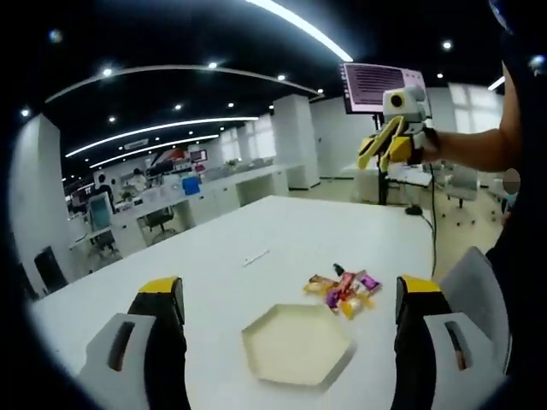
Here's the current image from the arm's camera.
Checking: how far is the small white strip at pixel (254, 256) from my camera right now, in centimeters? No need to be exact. 66
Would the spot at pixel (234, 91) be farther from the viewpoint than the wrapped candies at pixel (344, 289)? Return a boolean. true
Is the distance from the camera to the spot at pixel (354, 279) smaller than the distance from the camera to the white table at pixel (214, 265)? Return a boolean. true
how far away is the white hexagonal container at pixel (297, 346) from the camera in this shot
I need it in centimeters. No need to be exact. 28
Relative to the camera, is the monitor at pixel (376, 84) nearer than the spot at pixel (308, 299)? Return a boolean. false
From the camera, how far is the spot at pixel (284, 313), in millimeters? 371
